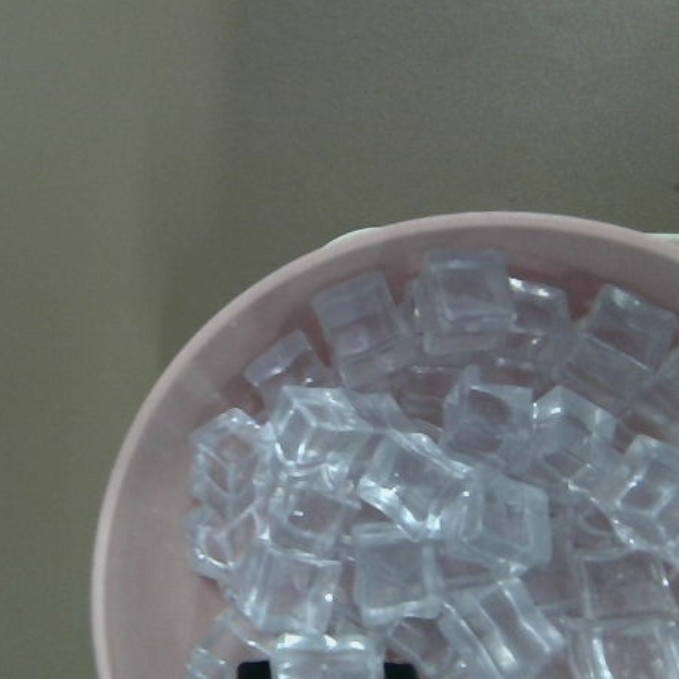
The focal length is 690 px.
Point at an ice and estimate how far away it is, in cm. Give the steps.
Location: (396, 574)
Edges: (389, 523), (401, 618)
Size in pixels = √((401 - 389)² + (618 - 523)²) = 96 px
Real size ≈ 2.8 cm
Depth = focal length × real size / size in pixels = 690 × 2.8 / 96 = 20.1 cm
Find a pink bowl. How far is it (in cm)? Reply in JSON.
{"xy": [153, 606], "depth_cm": 20.5}
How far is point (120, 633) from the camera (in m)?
0.190
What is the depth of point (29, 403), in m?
0.307
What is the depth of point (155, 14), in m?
0.291
